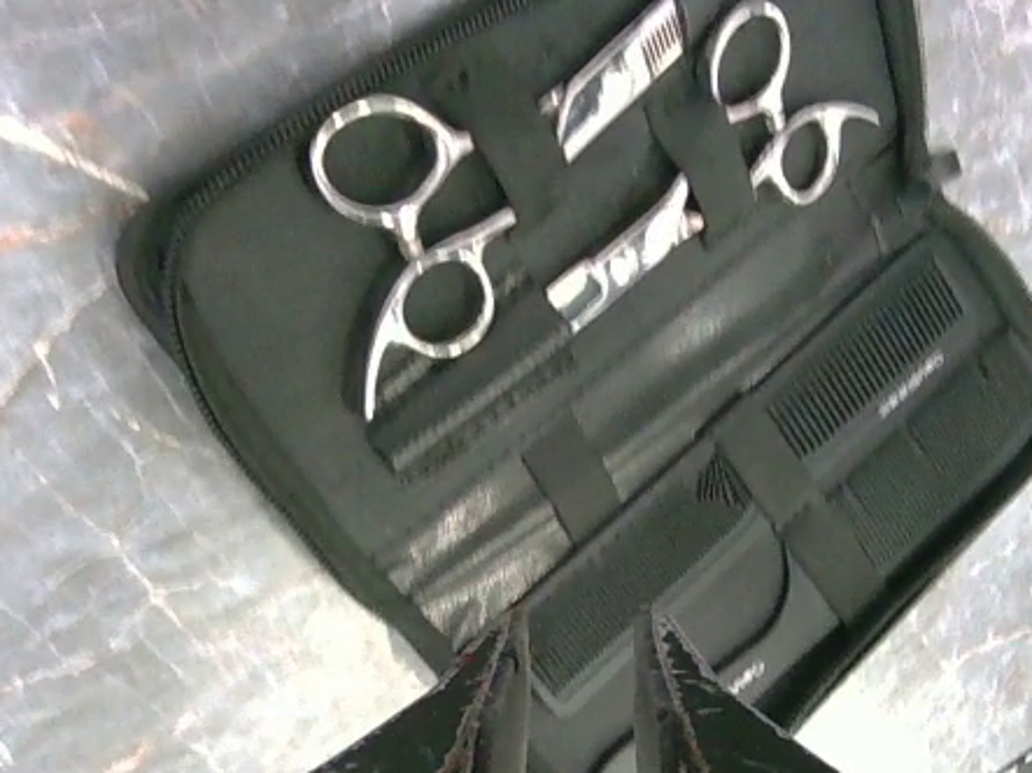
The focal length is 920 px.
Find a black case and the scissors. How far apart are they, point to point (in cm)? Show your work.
Black case: at (772, 443), depth: about 26.7 cm
Scissors: at (595, 280), depth: about 22.8 cm
Offset across the image: about 6.4 cm
Depth offset = 26.7 - 22.8 = 3.9 cm
Straight-line distance = sqrt(offset across the image^2 + depth offset^2) = sqrt(6.4^2 + 3.9^2) = 7.5 cm
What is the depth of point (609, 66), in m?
0.21
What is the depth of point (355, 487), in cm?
21.7
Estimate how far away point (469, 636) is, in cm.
24.0
